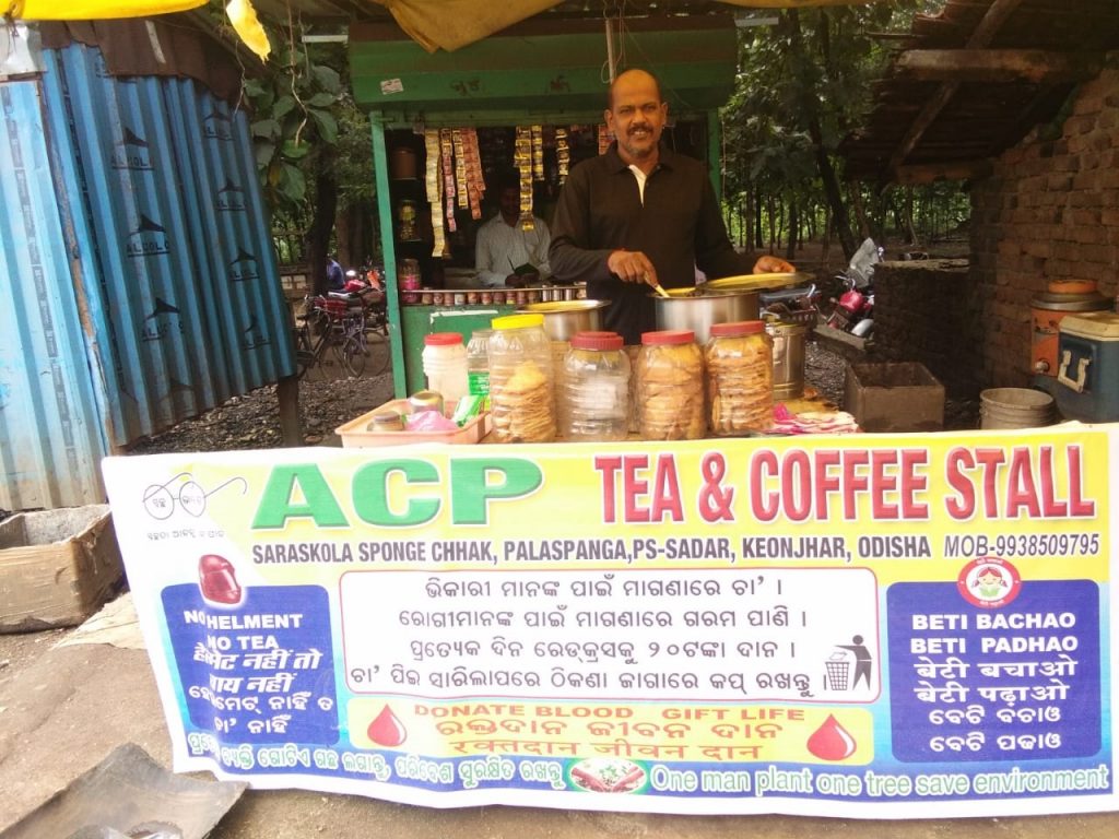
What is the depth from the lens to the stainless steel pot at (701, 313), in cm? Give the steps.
Edge pixels: (654, 316), (759, 316)
True span across the view ≈ 30.4 cm
Apparent span = 759 − 654 = 105 px
Focal length ≈ 820 px
Distance = focal length × true span / apparent span = 820 × 30.4 / 105 = 237.4 cm
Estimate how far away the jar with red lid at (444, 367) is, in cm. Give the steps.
Edge pixels: (442, 332), (447, 412)
True span across the view ≈ 25.6 cm
Apparent span = √((447 − 442)² + (412 − 332)²) = 80 px
Distance = focal length × true span / apparent span = 820 × 25.6 / 80 = 262.4 cm
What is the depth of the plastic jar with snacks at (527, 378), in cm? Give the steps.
Edge pixels: (516, 313), (523, 443)
True span across the view ≈ 35.5 cm
Apparent span = √((523 − 516)² + (443 − 313)²) = 130 px
Distance = focal length × true span / apparent span = 820 × 35.5 / 130 = 223.9 cm
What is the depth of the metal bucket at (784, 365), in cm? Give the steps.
Edge pixels: (786, 321), (786, 400)
True span across the view ≈ 26.1 cm
Apparent span = 400 − 321 = 79 px
Distance = focal length × true span / apparent span = 820 × 26.1 / 79 = 270.9 cm
